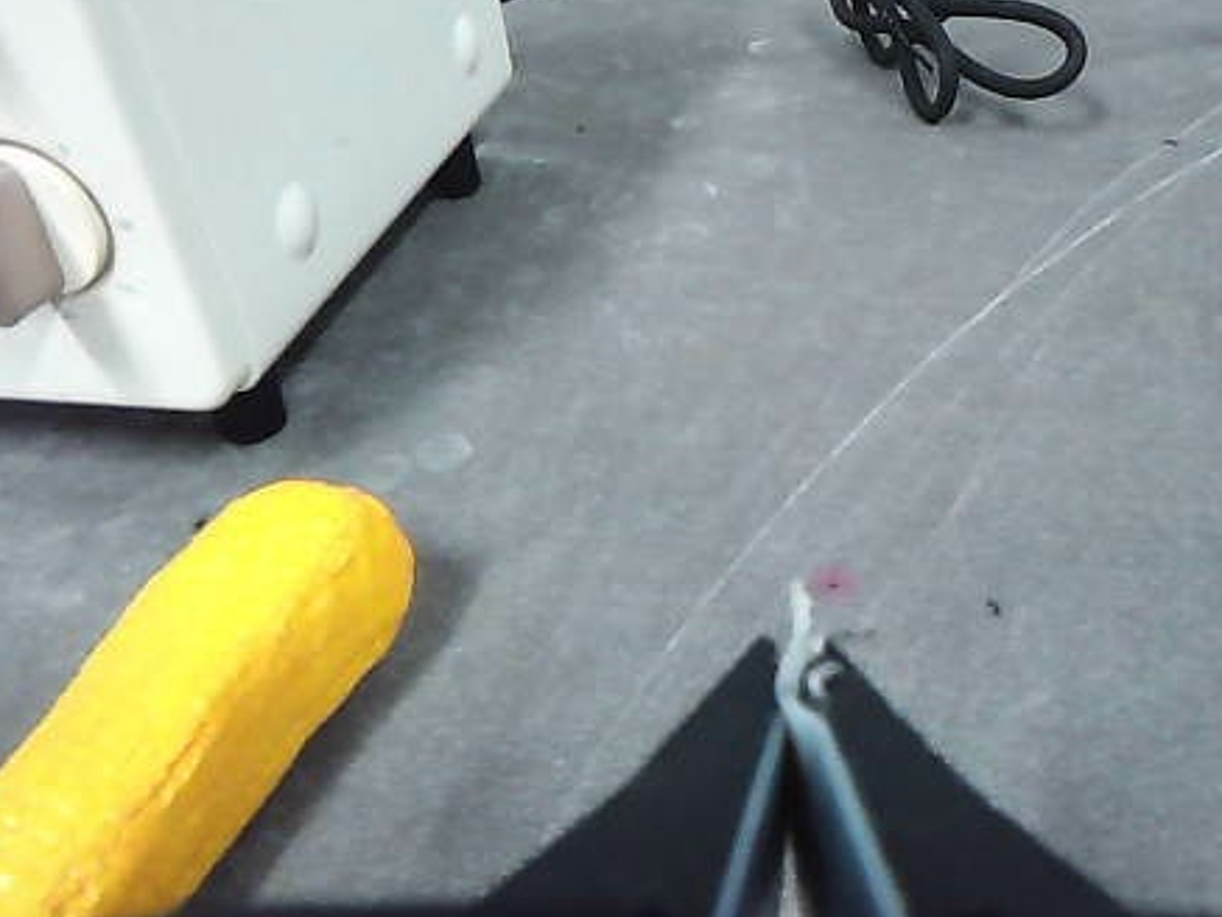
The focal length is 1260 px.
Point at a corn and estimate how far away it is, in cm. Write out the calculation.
Pixel: (146, 736)
Opposite edges: (40, 724), (214, 868)
Apparent size = sqrt((214 - 40)**2 + (868 - 724)**2) = 226 px
Physical size ~ 3.9 cm
Depth = focal length * physical size / apparent size = 1260 * 3.9 / 226 = 21.7 cm
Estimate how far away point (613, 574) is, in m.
0.295
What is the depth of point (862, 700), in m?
0.109
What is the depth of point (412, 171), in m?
0.385
